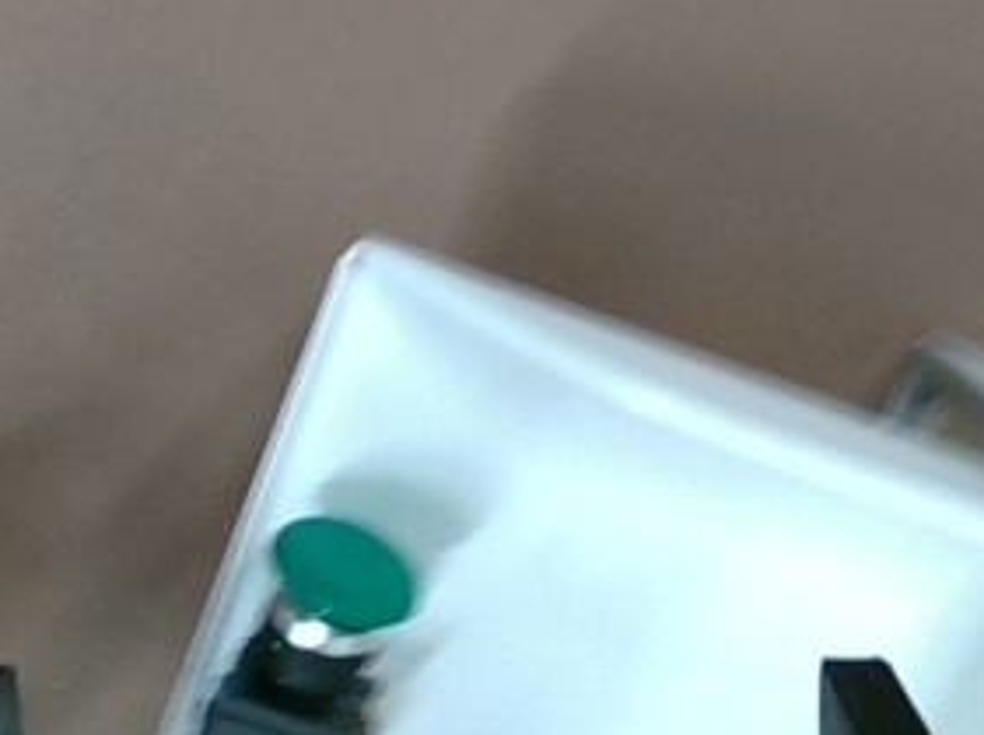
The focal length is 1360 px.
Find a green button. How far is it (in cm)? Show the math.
Location: (341, 572)
Opposite edges: (281, 575), (411, 575)
Size in pixels = 411 − 281 = 130 px
Real size ≈ 3.4 cm
Distance = focal length × real size / size in pixels = 1360 × 3.4 / 130 = 35.6 cm
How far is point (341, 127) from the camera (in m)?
0.405
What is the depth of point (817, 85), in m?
0.405
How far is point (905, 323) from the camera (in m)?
0.422
